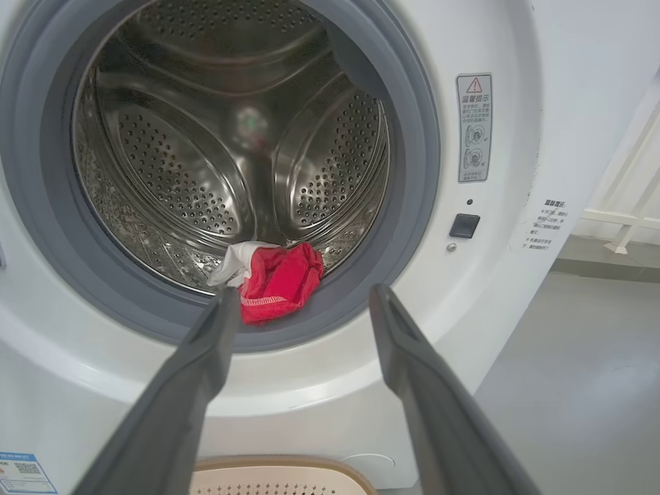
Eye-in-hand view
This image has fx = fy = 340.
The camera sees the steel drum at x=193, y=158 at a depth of 55.7 centimeters.
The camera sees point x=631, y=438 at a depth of 69.1 centimeters.
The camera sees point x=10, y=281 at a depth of 24.9 centimeters.
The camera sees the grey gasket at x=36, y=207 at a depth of 22.1 centimeters.
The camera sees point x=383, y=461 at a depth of 44.4 centimeters.
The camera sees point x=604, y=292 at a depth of 120.9 centimeters.
